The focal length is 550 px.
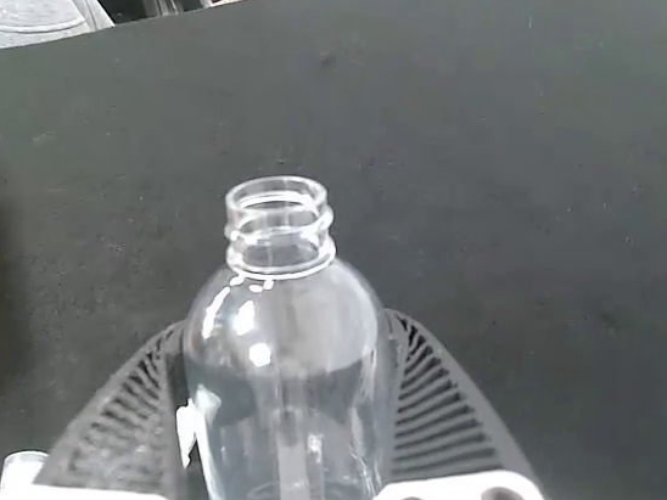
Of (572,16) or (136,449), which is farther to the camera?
(572,16)

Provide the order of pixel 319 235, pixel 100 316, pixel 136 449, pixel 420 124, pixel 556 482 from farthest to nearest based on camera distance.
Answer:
pixel 420 124 > pixel 100 316 > pixel 556 482 > pixel 319 235 > pixel 136 449

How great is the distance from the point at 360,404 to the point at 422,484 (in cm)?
3.2

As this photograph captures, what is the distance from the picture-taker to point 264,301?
10.8cm

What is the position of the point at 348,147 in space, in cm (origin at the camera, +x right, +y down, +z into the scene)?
(0.9, -5.8, 31.5)

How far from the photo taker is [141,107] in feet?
1.119

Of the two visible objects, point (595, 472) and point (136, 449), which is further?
point (595, 472)

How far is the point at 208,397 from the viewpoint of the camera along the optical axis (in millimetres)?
109

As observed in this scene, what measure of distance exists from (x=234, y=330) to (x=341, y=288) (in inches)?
0.89

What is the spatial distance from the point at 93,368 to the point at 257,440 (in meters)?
0.170

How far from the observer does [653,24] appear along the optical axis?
0.358 meters

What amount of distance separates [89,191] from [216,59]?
12.5cm

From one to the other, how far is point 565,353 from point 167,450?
203 mm

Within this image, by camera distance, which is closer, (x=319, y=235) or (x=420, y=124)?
(x=319, y=235)

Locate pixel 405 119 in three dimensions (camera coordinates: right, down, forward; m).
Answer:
(0.042, -0.076, 0.324)

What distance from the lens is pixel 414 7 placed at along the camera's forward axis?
0.381 m

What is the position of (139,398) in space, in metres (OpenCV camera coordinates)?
(-0.034, 0.026, 0.098)

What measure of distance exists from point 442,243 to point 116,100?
8.83 inches

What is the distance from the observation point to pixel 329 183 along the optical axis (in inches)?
11.87

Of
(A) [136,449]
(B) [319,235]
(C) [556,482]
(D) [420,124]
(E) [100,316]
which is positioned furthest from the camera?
(D) [420,124]

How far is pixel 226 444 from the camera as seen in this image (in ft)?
0.366

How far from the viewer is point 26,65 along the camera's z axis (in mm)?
371

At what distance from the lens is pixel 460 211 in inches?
11.33
